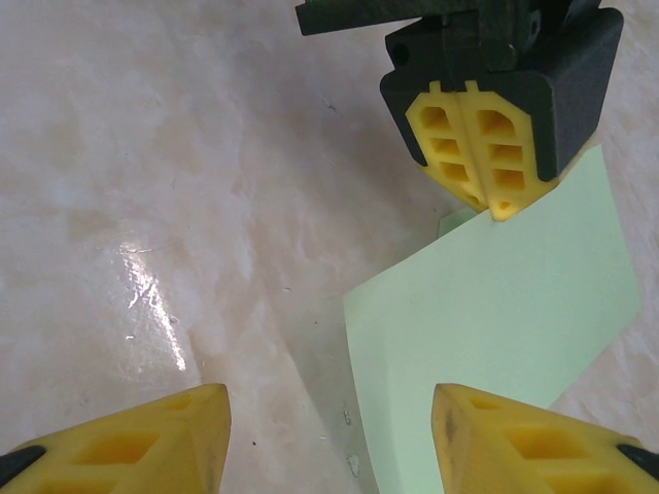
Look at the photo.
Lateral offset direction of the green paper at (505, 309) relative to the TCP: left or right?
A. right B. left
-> A. right
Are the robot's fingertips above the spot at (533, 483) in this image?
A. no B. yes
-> B. yes
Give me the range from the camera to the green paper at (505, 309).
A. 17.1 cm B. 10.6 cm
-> A. 17.1 cm
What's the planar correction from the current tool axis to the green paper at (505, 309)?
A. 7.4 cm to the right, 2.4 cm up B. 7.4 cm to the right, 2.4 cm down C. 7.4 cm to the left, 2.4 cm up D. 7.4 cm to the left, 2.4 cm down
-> B. 7.4 cm to the right, 2.4 cm down
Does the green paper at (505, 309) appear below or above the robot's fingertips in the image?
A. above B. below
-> A. above
